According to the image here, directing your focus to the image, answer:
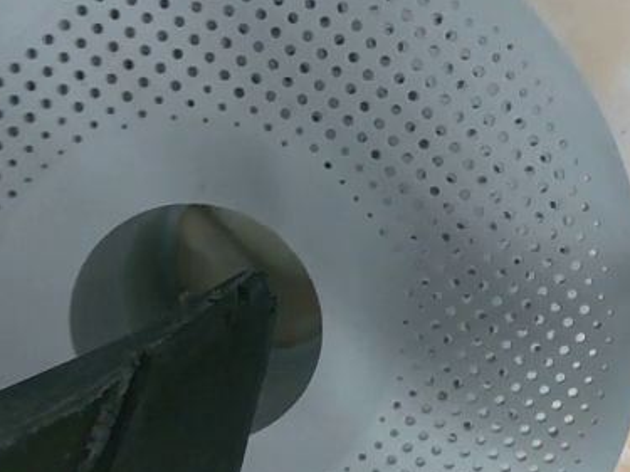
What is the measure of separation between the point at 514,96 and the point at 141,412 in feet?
0.308

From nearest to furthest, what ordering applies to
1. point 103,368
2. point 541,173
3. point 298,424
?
point 103,368, point 541,173, point 298,424

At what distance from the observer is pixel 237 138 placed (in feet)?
0.529

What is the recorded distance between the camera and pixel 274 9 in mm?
154

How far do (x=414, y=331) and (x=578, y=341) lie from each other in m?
0.037

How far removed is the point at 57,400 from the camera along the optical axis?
0.090m

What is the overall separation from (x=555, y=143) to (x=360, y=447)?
0.266ft

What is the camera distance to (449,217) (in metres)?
0.155

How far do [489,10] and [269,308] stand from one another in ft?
0.249

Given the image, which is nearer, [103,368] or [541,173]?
[103,368]

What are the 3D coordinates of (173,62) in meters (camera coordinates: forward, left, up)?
(0.161, 0.029, 0.036)

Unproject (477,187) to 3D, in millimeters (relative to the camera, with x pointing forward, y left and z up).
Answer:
(152, -35, 10)

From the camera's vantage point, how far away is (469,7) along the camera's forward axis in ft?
0.479

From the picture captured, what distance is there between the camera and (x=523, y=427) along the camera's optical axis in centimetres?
16.1

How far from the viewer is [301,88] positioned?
0.156m

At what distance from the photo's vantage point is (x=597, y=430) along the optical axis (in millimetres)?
158

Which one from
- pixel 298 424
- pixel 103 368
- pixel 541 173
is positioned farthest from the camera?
pixel 298 424

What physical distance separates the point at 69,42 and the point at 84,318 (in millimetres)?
61

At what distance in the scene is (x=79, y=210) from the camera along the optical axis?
17.1 cm

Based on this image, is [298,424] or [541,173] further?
[298,424]

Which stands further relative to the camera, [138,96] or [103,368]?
[138,96]

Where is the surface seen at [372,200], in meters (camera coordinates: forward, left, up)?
(0.158, -0.013, 0.008)

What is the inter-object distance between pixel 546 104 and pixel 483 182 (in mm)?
21
